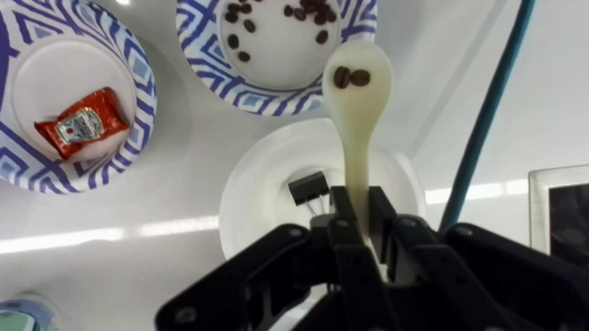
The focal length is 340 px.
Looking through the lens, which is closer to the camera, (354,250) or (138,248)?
(354,250)

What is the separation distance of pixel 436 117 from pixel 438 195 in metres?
0.068

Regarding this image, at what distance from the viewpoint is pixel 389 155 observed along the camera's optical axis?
26.2 centimetres

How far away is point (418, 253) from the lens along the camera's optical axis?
0.336ft

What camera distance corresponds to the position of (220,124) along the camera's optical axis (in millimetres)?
292

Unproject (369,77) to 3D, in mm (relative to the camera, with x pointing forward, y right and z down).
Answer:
(168, 36, -45)

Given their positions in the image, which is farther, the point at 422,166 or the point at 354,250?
the point at 422,166

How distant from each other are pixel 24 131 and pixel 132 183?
0.091 m

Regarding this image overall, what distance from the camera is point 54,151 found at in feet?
0.920

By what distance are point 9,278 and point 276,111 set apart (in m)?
0.286

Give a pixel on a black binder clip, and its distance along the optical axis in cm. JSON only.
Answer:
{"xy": [308, 187], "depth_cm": 29.0}

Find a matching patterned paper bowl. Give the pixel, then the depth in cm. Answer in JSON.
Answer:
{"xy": [145, 92], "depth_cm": 25.0}

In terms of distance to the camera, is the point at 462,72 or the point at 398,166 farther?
the point at 462,72

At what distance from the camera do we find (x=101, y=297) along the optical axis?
1.008 feet

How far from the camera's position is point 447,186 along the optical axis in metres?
0.299

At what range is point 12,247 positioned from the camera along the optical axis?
0.301m

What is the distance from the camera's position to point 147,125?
254 millimetres

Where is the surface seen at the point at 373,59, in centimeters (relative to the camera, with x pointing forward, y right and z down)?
(16.8, 3.8, -5.4)

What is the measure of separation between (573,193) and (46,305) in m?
0.477
